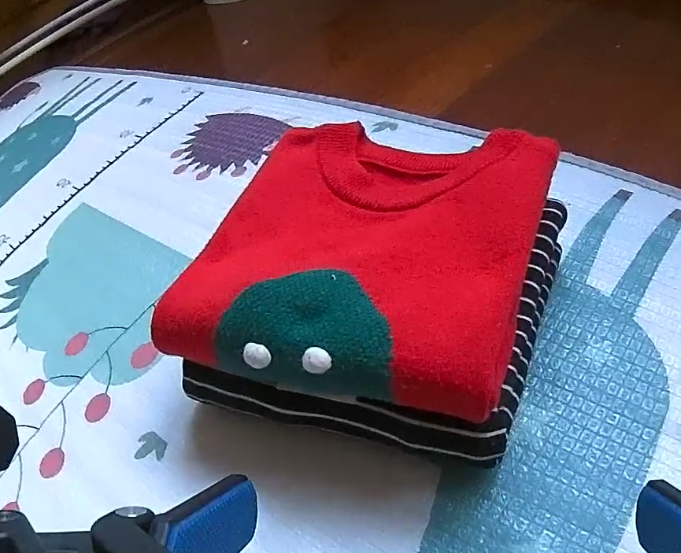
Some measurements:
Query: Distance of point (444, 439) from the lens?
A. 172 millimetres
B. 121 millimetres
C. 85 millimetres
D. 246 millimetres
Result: D. 246 millimetres
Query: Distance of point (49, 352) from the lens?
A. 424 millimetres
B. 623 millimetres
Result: A. 424 millimetres
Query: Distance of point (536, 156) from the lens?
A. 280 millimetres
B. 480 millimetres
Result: A. 280 millimetres
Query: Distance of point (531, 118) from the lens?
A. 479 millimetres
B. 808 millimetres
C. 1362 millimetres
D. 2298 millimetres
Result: A. 479 millimetres
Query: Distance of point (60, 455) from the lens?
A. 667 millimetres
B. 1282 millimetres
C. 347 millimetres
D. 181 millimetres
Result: C. 347 millimetres
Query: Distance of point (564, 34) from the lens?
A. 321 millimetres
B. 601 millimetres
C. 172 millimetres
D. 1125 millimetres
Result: B. 601 millimetres
